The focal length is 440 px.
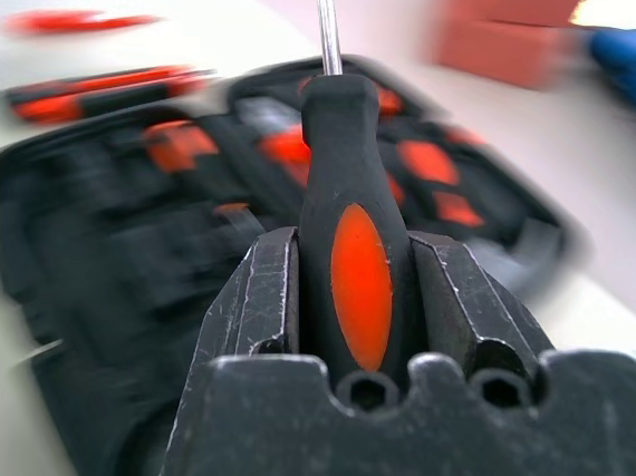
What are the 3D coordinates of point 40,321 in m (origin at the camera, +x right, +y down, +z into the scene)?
(-0.120, 0.036, 0.194)

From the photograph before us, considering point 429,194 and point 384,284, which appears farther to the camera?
point 429,194

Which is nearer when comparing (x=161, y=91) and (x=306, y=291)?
(x=306, y=291)

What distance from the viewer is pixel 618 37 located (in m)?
0.415

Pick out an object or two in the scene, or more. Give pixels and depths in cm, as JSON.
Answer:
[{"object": "case", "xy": [113, 190], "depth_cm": 26.4}]

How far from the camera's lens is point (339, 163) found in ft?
0.311

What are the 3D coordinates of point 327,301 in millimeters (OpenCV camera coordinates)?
(2, 11, 78)

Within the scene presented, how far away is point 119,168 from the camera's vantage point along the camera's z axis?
0.274 meters

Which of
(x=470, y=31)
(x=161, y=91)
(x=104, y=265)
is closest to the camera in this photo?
(x=104, y=265)

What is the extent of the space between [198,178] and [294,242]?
195 mm

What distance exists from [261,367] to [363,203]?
0.046 metres

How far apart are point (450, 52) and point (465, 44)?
0.052 ft

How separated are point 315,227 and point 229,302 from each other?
0.027 m

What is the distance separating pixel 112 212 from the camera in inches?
10.07

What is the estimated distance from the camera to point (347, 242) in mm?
83

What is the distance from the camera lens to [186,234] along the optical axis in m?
0.242

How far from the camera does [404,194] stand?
27.5 cm

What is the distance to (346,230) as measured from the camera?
84mm
